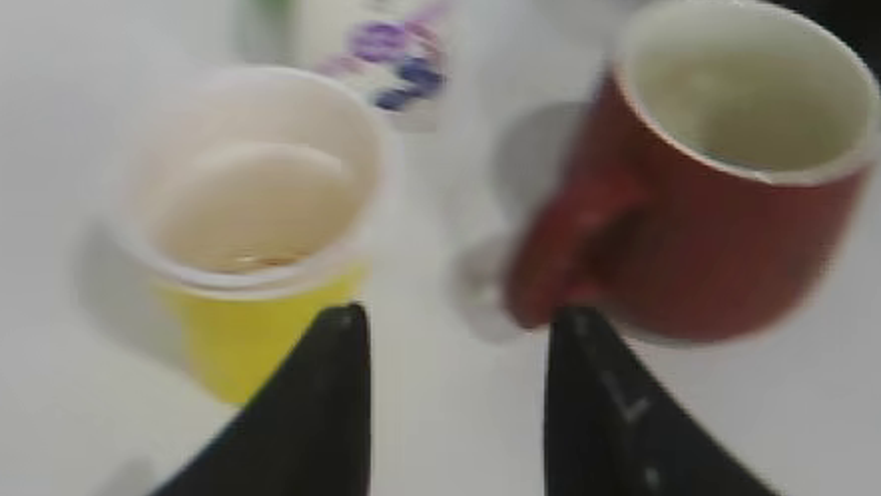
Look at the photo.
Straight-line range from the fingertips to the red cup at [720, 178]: 6 in.
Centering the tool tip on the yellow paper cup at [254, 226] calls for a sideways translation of 2 in to the left.
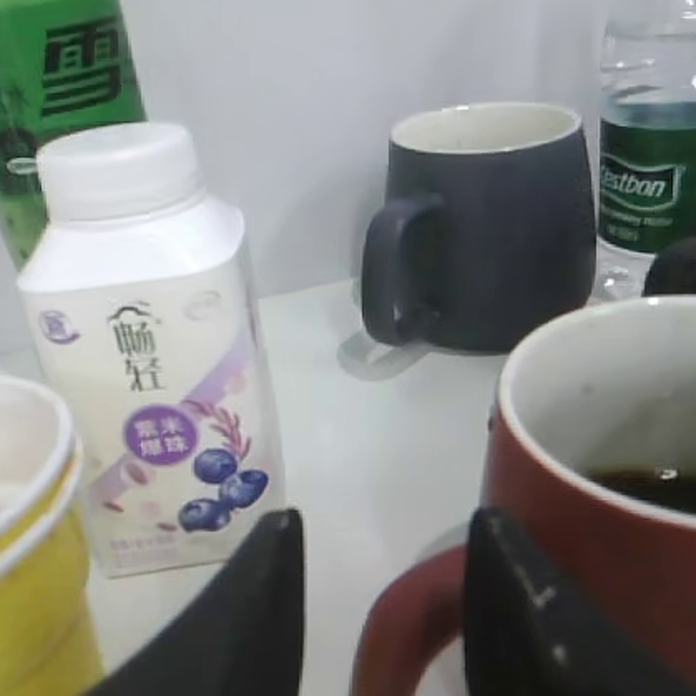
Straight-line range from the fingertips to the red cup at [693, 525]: 2 in.
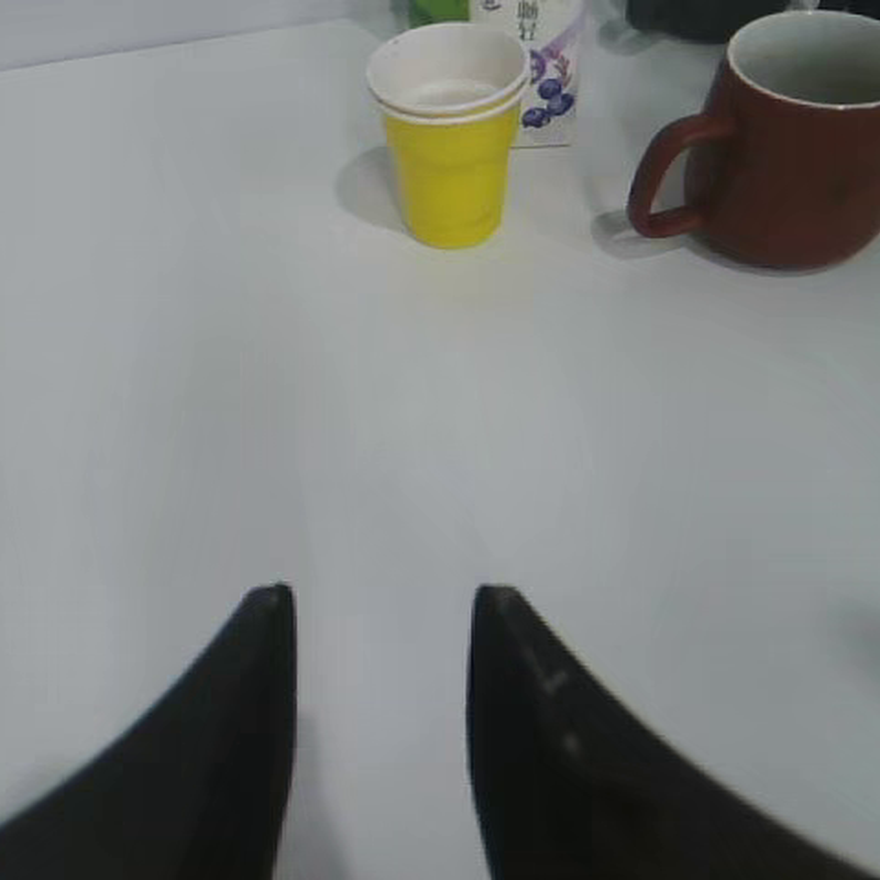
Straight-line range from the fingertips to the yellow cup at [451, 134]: 12 in.
